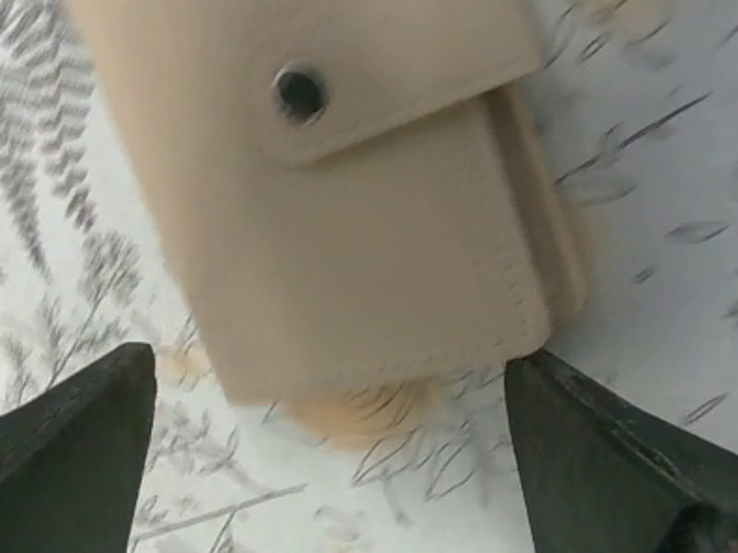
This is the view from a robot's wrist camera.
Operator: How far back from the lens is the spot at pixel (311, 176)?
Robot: 14.1 centimeters from the camera.
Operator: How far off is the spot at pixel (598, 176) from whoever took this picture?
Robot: Looks like 13.6 centimeters.
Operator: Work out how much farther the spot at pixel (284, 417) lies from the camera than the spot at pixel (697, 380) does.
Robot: I'd say 4.2 centimeters.
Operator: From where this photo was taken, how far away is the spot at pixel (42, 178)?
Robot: Depth: 19.2 centimeters.
